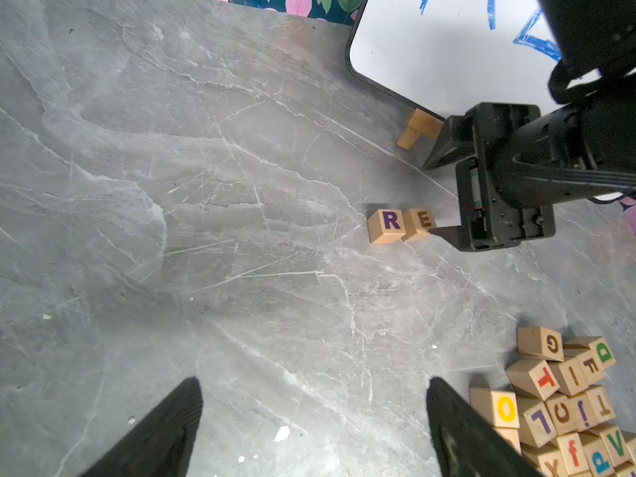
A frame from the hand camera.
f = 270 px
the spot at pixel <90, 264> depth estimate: 23 centimetres
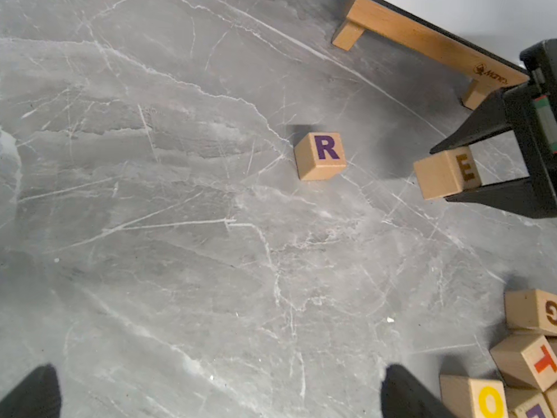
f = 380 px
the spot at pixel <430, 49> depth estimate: 37 centimetres
